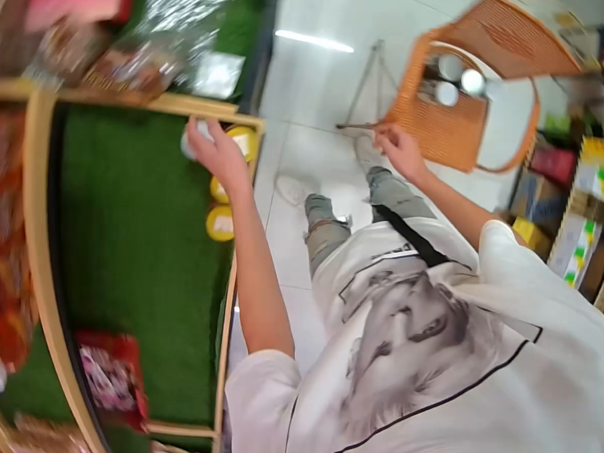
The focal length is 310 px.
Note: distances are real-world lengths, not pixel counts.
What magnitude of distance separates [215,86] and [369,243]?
0.543 meters

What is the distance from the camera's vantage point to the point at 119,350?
2.732 ft

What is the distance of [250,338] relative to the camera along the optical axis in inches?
17.43

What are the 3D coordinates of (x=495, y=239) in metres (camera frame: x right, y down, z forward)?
(0.235, 0.020, 0.329)

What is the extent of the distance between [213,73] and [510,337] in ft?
2.622

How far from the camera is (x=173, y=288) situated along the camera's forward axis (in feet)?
2.787

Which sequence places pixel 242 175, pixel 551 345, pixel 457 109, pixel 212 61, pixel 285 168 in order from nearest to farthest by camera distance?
pixel 551 345
pixel 242 175
pixel 212 61
pixel 457 109
pixel 285 168

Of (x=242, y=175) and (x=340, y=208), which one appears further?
(x=340, y=208)

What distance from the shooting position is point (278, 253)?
4.894 ft

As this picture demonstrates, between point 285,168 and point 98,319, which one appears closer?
point 98,319

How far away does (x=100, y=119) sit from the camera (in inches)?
24.88

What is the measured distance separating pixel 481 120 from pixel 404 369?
1067mm

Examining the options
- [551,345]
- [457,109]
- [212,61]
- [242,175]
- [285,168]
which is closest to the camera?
[551,345]

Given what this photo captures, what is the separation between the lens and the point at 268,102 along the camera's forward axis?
125.2 cm

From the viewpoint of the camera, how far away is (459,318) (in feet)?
0.864

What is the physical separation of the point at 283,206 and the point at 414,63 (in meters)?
0.880

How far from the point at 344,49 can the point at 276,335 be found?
9.103ft

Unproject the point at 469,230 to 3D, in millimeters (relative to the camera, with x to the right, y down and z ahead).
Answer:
(266, 10, 448)

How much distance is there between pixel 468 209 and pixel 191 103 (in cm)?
59.6

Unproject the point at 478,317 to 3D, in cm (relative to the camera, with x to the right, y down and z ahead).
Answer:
(15.9, 8.6, 24.4)

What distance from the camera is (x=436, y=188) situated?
1.683 feet

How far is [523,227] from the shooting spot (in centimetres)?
139.0

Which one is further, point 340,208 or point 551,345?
point 340,208
